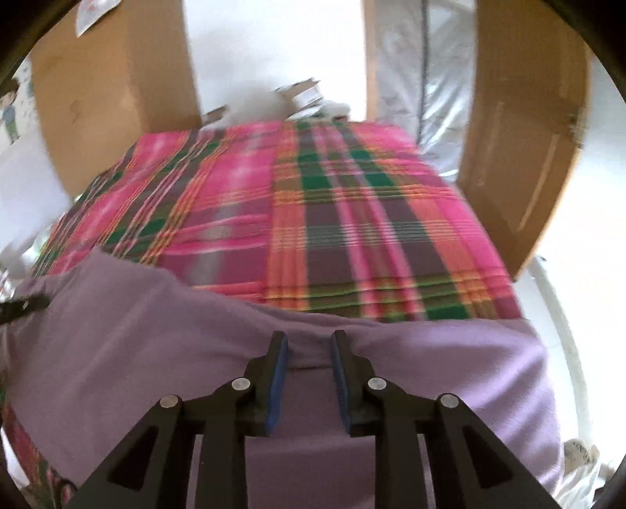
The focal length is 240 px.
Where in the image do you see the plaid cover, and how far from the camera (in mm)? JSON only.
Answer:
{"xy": [313, 219], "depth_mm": 216}

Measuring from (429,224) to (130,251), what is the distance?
31.3 cm

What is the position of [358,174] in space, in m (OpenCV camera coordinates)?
(0.057, -0.121, 0.271)

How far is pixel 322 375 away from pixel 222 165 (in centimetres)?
33.2

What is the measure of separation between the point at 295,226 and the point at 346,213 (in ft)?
0.164

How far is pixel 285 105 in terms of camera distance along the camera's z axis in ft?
3.608

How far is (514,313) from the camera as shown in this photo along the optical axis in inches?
5.37

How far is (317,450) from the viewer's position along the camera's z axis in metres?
0.090

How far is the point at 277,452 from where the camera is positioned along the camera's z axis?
9.0cm

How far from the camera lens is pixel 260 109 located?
1.115 metres

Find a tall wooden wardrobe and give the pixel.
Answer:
(117, 90)

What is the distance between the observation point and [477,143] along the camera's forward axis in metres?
1.164

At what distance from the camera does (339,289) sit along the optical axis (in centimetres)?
16.3

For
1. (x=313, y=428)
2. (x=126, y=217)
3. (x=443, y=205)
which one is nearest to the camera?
(x=313, y=428)

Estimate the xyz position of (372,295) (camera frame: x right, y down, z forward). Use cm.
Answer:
(4.1, 1.4, 15.9)

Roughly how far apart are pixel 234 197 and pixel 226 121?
1.191 meters

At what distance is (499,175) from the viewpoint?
99.2 cm

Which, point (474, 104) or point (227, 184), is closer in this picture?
point (227, 184)

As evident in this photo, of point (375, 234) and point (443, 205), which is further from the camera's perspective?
point (443, 205)
